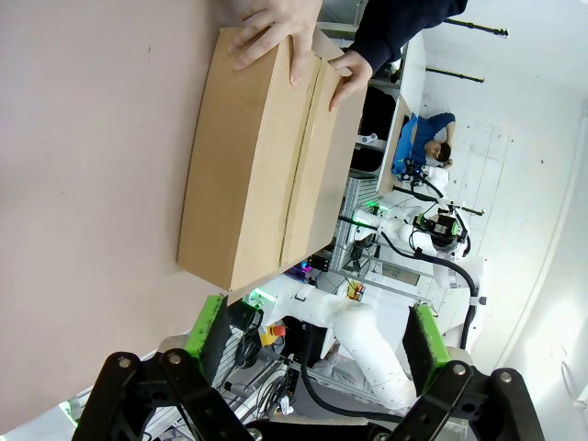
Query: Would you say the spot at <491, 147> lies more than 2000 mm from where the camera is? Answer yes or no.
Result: yes
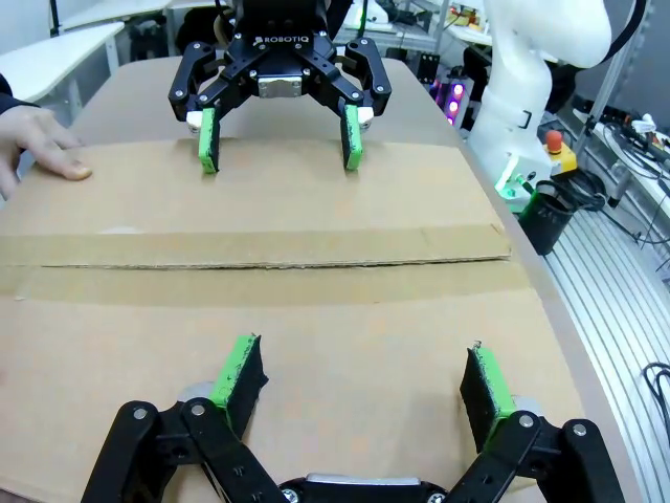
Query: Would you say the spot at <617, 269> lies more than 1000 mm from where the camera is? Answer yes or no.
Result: no
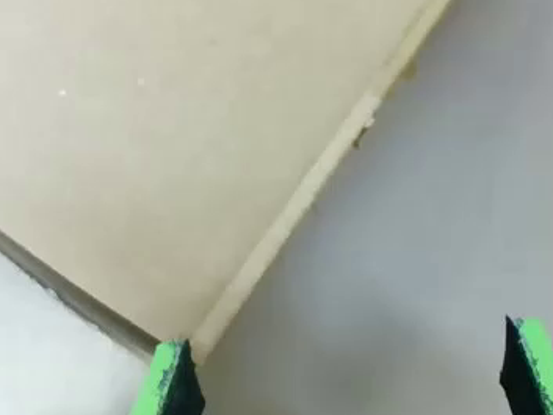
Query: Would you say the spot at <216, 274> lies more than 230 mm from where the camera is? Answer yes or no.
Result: no
